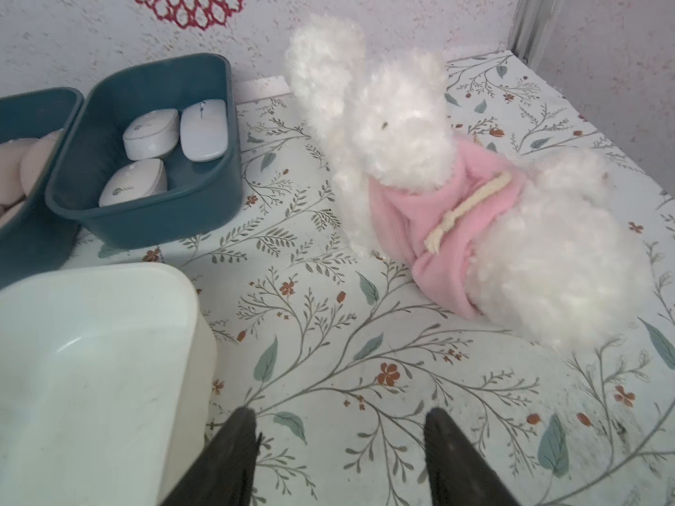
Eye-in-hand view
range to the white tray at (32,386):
255 mm
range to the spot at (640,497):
184 mm
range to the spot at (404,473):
200 mm
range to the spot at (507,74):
439 mm
